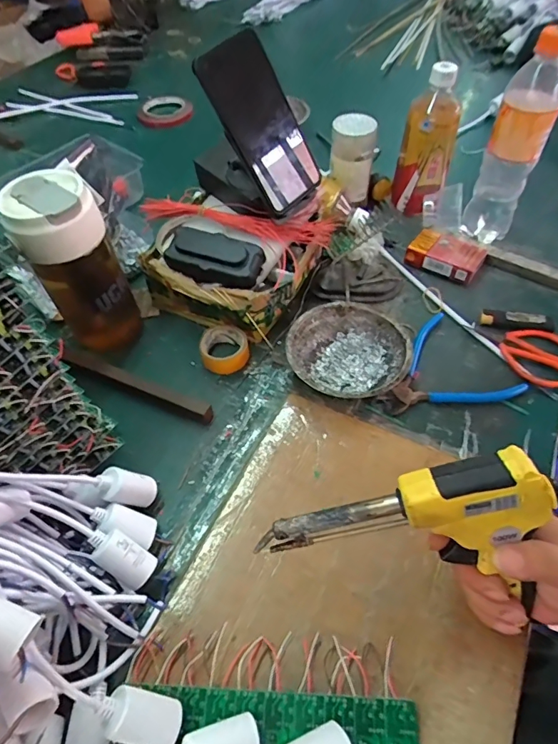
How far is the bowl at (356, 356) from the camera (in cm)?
48.6
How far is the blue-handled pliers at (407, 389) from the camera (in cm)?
48.3
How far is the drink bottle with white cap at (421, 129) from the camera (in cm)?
61.7
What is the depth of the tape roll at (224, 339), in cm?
51.3
